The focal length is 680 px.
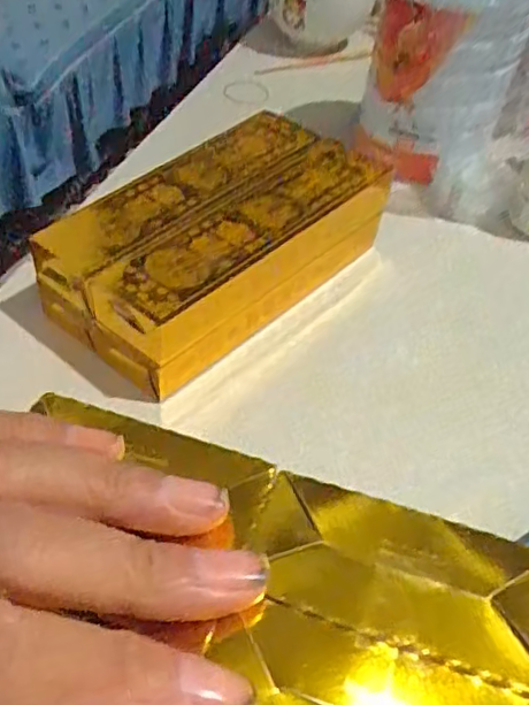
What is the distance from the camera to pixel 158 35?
5.683 feet

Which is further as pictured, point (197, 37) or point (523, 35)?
point (197, 37)

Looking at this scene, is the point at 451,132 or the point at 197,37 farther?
the point at 197,37

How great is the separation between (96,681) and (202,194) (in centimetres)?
46.3

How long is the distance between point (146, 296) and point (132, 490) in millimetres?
309

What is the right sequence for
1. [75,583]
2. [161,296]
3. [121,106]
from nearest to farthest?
[75,583], [161,296], [121,106]

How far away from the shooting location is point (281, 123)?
0.619 metres

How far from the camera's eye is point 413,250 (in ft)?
2.005

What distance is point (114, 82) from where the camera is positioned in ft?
5.137

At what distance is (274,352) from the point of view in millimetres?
525

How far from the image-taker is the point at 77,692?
0.110 m

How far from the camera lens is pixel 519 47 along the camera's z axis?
2.130 ft

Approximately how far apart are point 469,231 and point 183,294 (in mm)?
305

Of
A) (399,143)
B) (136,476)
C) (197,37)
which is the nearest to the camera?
(136,476)

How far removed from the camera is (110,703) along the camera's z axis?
11.2 centimetres

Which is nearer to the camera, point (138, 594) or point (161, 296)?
point (138, 594)

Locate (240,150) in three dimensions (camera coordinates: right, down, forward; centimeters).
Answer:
(-2.2, -16.5, 58.5)

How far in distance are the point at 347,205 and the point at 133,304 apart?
20.1 cm

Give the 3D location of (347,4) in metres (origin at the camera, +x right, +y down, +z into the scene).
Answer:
(0.092, -0.408, 0.876)

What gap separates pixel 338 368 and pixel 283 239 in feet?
0.344

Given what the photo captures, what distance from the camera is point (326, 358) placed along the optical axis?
0.534m

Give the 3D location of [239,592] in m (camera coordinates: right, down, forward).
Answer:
(-0.005, 0.049, 0.134)

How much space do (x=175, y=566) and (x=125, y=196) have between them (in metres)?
0.440
